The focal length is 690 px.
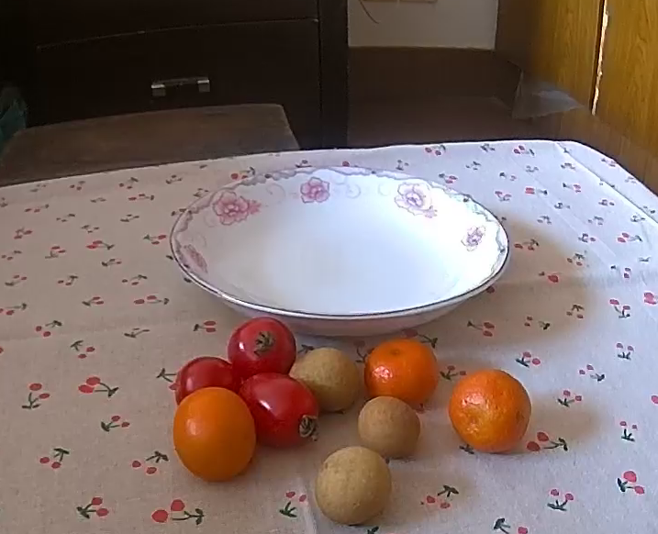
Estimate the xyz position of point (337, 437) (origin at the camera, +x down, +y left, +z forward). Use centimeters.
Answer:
(7.1, -0.4, 28.3)

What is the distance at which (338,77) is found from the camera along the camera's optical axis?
1.135 m

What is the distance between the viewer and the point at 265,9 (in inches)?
41.35

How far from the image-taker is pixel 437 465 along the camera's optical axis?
272 mm

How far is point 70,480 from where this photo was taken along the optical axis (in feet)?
0.829

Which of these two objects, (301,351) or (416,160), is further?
(416,160)

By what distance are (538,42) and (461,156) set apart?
0.953 m

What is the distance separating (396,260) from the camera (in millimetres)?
408

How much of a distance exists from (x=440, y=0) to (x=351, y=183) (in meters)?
1.211

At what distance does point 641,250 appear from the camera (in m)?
0.438

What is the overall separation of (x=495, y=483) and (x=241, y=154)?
0.390 metres

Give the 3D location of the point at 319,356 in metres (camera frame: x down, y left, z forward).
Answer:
(0.038, 0.004, 0.294)

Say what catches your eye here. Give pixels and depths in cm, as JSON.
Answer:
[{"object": "oranges", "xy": [216, 433], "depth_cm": 25.1}, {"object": "tablecloth", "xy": [37, 417], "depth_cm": 28.4}, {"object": "empty bowl", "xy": [339, 251], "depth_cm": 41.4}, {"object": "small round fruits", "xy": [351, 484], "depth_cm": 23.6}, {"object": "plate", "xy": [478, 229], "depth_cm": 39.9}, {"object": "tomatoes", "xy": [264, 346], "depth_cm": 28.8}]

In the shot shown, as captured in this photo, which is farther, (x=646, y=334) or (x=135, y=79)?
(x=135, y=79)

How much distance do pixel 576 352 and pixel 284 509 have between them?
181 millimetres

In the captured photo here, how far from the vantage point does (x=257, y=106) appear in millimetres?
695

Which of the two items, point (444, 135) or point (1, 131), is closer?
point (1, 131)

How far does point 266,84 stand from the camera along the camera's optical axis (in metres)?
1.115
